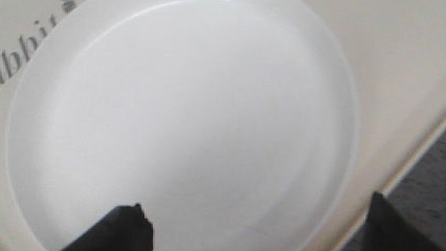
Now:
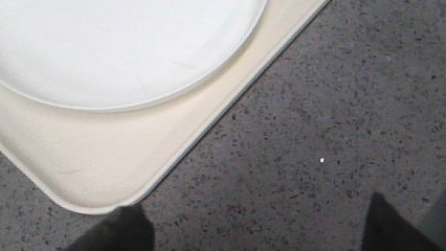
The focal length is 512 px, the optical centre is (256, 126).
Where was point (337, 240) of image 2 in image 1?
out of view
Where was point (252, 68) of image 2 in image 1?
[330, 236]
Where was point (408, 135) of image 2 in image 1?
out of view
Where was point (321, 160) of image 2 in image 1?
out of view
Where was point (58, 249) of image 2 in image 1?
out of view
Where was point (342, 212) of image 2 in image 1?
out of view
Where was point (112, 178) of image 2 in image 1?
out of view
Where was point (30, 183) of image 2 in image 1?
out of view
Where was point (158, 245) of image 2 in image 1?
out of view
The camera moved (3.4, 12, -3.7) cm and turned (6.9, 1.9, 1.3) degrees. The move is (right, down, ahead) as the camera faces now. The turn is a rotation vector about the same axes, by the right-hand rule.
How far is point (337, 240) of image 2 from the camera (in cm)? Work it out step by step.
Same point in image 1: out of view, so can't triangulate
Depth by eye ≈ 25.6 cm
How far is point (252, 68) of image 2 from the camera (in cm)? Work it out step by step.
Same point in image 1: (330, 236)
Lens distortion: small
Without the rotation = (330, 236) rotated by (-6.9, -1.9, -1.3) degrees = (318, 300)
Parallax in y = 300 - 68 = 232 px
Pixels from centre = 300 - 126 = 174 px
Depth = (focal length * move down - pixels from centre * move ahead) / parallax = (512 * 12 - 174 * (-3.7)) / 232 = (6144 - (-643.8)) / 232 = 6787.8 / 232 = 29.3 cm
